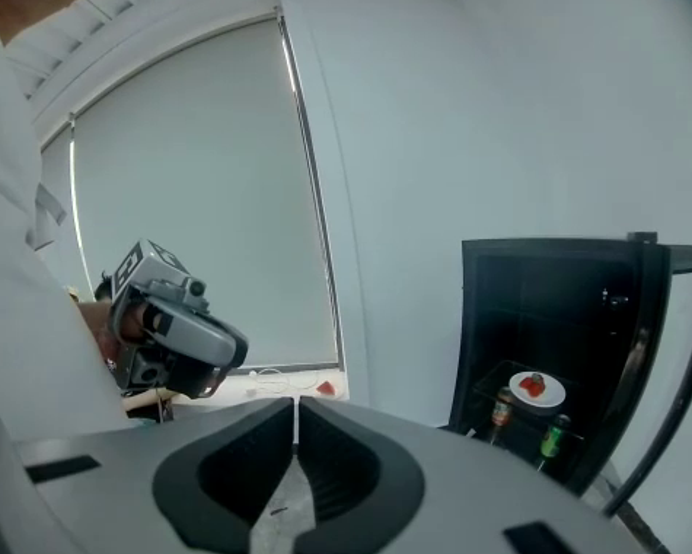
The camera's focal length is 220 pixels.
closer to camera (point (251, 321) vs point (308, 140))	Point (308, 140)
point (356, 325) farther than point (206, 446) by	84.2 cm
farther item, point (155, 373) vs point (244, 203)	Point (244, 203)
